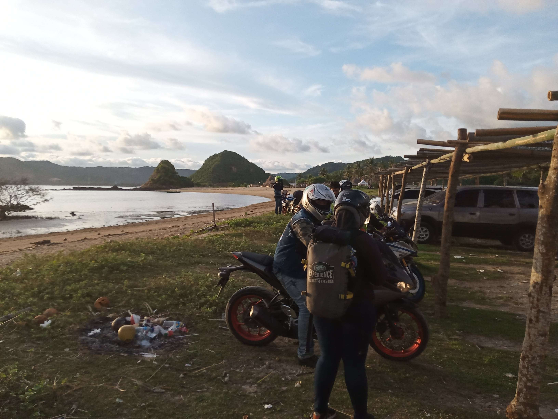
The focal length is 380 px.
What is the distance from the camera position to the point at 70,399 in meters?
2.92

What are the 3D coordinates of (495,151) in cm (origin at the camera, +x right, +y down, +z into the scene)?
(380, -102, 663)

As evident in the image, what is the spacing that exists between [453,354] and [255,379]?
88.5 inches

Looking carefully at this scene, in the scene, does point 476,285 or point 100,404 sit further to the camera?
point 476,285

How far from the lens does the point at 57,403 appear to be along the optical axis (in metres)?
2.83

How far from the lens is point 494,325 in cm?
512

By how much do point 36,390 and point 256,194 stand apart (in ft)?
232

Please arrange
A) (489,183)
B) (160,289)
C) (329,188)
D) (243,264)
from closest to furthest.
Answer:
(329,188), (243,264), (160,289), (489,183)

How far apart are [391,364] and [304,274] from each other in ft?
4.51

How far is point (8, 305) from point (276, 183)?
13.1m

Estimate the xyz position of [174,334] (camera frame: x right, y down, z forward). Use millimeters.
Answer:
(-1204, 1431, 4328)

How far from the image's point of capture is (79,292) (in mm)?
5133

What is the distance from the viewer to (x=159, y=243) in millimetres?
9070

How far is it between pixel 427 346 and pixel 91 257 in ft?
19.6

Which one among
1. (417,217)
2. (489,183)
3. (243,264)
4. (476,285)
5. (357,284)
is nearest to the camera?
(357,284)

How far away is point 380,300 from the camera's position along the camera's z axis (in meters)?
3.74

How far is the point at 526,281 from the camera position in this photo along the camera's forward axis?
7.47m

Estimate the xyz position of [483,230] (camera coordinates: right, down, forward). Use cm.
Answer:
(599, 60, 1104)

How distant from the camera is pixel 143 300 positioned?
514 cm

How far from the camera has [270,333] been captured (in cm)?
426

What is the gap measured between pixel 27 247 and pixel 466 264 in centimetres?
1456

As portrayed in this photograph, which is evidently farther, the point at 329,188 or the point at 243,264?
the point at 243,264

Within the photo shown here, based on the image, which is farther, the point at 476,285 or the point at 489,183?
the point at 489,183
